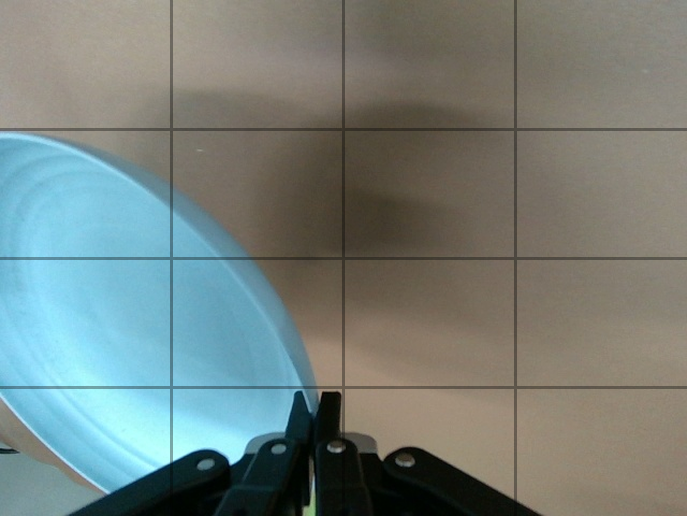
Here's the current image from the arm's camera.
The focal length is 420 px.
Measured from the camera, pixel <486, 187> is twenty-three centimetres away.
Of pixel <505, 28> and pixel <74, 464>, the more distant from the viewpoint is pixel <74, 464>.
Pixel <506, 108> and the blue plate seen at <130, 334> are twenty-two centimetres apart.
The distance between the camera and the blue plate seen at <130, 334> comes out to twenty centimetres.
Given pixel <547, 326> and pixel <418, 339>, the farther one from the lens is pixel <418, 339>.
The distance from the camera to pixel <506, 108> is twenty centimetres.
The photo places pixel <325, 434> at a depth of thirteen centimetres.
